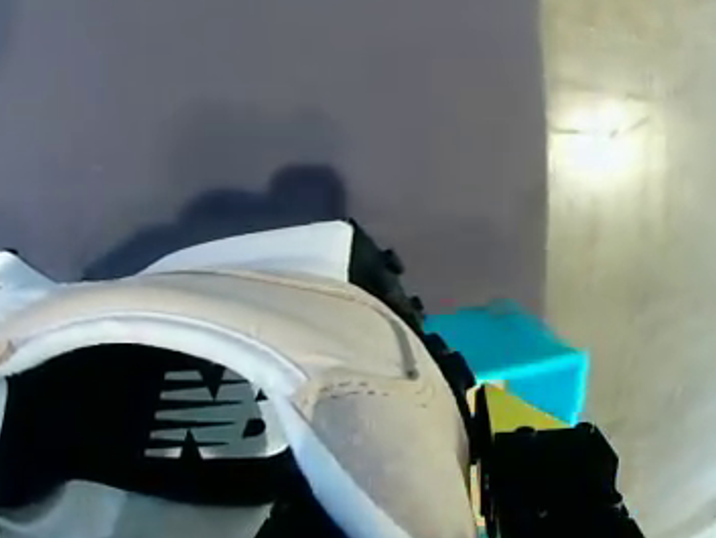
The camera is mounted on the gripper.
Query: How far does the spot at (x=662, y=433) lie from the point of view of this shot? Reply in plain English.
Result: I'd estimate 169 centimeters.
Query: What is the direct line distance between the spot at (x=643, y=366) and the spot at (x=662, y=433)? Reply in plain English.
Result: ~57 centimeters
Query: Find the distance between the spot at (x=704, y=319) and the camera. Reply in plain English.
Result: I'd estimate 154 centimeters.
Query: which one is more distant the spot at (x=698, y=96) or the spot at (x=643, y=366)
Reply in plain English.
Result: The spot at (x=643, y=366), I'd say.
Query: From this vantage point, how far off is the spot at (x=577, y=279)? Reply in plain English.
Result: Somewhere near 135 centimeters.
Query: What's the camera depth reading for the spot at (x=603, y=342)? Reply in plain English.
Result: Estimated at 145 centimeters.
Query: Could you tell me how far apart the spot at (x=704, y=319) and the spot at (x=603, y=342) really are? Reply in plain English.
Result: 70 centimeters or so.
Query: Report the depth value at the spot at (x=575, y=321). Reply in plain English.
Result: 140 centimeters or so.
